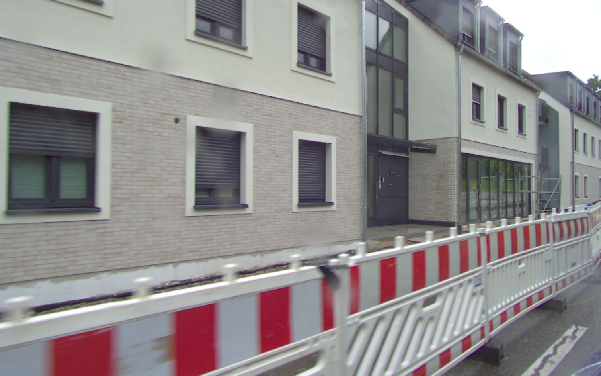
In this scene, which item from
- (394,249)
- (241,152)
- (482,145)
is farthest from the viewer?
(482,145)

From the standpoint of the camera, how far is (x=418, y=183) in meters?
14.9

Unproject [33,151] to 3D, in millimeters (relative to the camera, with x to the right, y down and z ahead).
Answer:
(-3552, -459, 4960)

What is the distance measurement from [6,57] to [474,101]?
1440 centimetres

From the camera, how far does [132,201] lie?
5772 mm

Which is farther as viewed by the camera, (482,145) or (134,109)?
(482,145)

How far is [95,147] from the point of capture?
550 centimetres

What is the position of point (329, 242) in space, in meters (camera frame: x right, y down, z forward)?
(0.65, 1.18, 9.07)

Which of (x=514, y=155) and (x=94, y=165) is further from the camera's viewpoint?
(x=514, y=155)

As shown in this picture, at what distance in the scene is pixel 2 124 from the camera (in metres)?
4.59

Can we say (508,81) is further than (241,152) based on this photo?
Yes

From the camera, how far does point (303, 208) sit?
845 centimetres

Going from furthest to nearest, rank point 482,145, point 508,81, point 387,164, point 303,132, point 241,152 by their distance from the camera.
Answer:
point 508,81 → point 482,145 → point 387,164 → point 303,132 → point 241,152

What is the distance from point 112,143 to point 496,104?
15.5m

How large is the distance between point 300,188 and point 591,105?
1219 inches

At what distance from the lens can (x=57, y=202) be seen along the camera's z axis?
5.20m

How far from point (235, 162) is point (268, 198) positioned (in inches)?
38.3

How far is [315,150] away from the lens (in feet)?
29.4

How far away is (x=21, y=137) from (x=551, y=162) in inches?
1136

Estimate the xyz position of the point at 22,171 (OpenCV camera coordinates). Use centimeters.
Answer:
(-370, -21, 496)

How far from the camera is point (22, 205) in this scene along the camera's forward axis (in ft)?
16.1

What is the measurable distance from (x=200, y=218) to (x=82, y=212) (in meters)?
1.90

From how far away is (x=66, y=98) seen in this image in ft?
16.7
